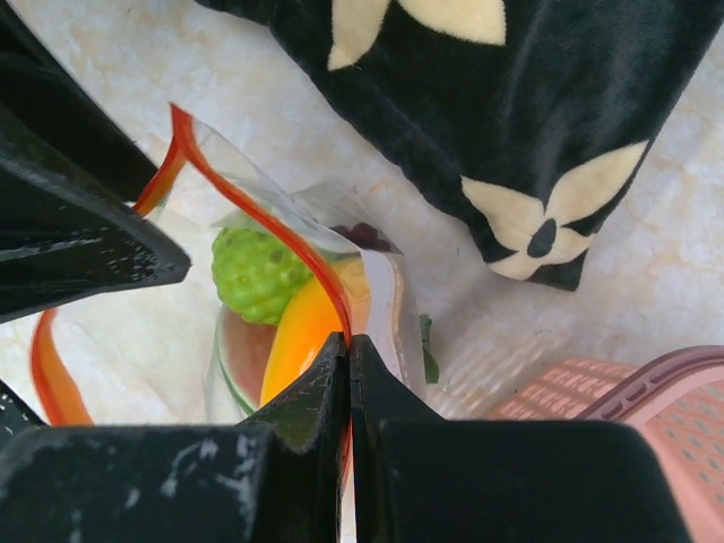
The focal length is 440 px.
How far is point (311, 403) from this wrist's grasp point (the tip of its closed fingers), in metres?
0.066

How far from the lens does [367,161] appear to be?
39.4 centimetres

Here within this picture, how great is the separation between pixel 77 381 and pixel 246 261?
0.255 meters

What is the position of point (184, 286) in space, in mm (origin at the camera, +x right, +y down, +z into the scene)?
(-156, 10, 390)

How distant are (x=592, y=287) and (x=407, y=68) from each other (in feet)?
0.818

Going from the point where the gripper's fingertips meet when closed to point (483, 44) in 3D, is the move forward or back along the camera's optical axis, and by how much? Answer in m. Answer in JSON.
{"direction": "forward", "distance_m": 0.102}

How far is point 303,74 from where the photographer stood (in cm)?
39.6

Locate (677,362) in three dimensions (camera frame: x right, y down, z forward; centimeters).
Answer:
(15.7, 4.4, 21.9)

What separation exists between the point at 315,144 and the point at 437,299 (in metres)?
0.175

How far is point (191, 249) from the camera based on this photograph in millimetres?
391

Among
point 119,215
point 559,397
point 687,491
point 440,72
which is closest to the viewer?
point 119,215

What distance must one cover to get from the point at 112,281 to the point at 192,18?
0.359m

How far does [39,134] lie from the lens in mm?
134

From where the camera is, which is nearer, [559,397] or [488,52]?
[488,52]

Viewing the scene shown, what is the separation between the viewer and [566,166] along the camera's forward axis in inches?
11.71

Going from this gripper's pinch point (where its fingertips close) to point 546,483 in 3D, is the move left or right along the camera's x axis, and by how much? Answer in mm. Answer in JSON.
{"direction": "right", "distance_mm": 17}

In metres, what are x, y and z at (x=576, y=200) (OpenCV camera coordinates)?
(0.153, -0.053, 0.314)

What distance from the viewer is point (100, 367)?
1.275ft

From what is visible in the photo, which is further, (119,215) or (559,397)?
(559,397)

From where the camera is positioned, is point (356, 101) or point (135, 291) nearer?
point (356, 101)

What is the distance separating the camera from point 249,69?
396 mm

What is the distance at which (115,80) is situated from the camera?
1.302ft

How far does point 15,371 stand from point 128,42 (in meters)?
0.312

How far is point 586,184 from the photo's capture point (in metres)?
0.304

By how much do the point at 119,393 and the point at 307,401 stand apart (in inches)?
14.75

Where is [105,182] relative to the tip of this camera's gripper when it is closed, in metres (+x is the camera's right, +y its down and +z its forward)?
(-0.087, -0.053, 0.007)

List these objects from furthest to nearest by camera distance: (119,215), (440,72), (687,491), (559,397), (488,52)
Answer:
(687,491), (559,397), (440,72), (488,52), (119,215)
